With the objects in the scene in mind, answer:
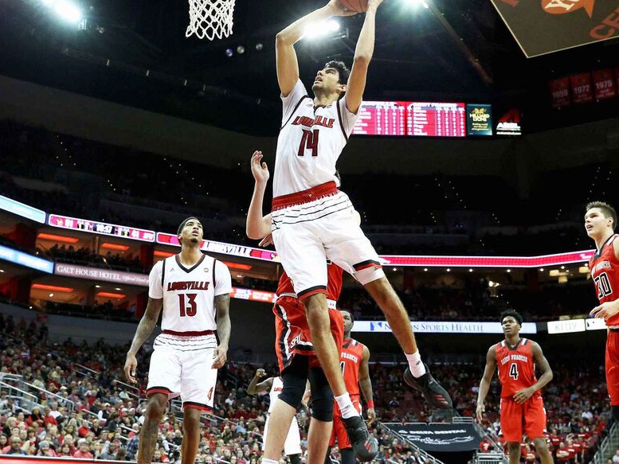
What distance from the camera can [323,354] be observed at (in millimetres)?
4180

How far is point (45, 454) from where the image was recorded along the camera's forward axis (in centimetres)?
1347

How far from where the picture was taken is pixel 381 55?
3255 cm

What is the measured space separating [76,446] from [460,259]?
24220 mm

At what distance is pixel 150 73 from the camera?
100 feet

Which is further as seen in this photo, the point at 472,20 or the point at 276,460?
the point at 472,20

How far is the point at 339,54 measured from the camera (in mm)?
29164

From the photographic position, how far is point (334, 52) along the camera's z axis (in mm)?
28815

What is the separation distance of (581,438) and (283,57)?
26.9 meters

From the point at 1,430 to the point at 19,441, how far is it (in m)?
1.52

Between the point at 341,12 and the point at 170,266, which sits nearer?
the point at 341,12

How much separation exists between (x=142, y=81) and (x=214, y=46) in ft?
21.5

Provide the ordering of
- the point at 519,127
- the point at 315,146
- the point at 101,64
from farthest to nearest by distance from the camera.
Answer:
1. the point at 519,127
2. the point at 101,64
3. the point at 315,146

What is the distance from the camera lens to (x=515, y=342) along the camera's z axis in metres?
8.74

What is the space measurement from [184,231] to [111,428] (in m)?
13.1

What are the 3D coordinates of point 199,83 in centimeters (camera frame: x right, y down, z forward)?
(-472, -636, 3139)

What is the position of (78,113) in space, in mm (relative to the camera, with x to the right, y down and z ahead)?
(-10698, -5495, 33741)

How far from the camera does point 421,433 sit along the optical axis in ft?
81.2

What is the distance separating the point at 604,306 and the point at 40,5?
76.9 ft

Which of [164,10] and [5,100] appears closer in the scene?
[164,10]

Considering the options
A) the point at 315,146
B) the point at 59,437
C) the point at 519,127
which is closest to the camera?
the point at 315,146

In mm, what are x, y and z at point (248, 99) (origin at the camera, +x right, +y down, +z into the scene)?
(-2855, -6144, 34023)

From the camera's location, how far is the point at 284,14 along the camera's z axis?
25526mm
